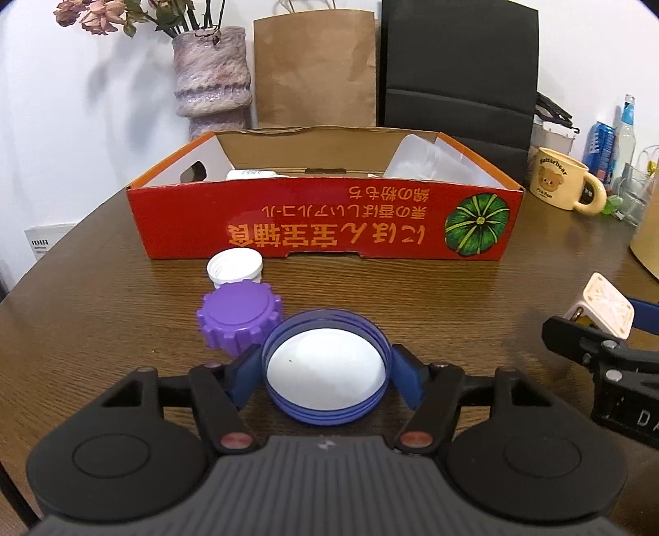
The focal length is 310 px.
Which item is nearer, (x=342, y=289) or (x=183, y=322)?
(x=183, y=322)

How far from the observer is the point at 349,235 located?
9.28 inches

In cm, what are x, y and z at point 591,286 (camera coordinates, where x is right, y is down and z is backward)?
(14.8, 0.6, -12.6)

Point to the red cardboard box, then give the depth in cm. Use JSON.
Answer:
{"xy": [325, 225], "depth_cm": 23.0}

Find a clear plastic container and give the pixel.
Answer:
(428, 159)

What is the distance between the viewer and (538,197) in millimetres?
402

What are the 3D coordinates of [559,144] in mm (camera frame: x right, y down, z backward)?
(413, -232, -398)

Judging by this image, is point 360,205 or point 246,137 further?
point 246,137

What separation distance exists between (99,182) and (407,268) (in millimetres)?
795

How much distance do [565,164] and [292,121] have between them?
0.448 meters

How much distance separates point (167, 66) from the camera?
455mm

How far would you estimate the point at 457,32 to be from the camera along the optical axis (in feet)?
1.055

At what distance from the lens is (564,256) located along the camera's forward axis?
10.49 inches

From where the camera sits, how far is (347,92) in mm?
428

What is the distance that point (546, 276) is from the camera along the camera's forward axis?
0.775 feet

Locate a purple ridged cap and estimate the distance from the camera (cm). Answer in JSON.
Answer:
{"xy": [239, 316], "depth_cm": 17.3}

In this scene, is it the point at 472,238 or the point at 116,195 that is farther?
the point at 116,195

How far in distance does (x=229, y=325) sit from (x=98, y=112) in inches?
28.45

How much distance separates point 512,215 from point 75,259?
1.433 ft

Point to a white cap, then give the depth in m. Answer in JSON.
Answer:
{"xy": [235, 268], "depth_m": 0.213}

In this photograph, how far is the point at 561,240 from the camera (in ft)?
0.966

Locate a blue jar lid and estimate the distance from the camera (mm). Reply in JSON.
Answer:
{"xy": [324, 371], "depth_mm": 141}
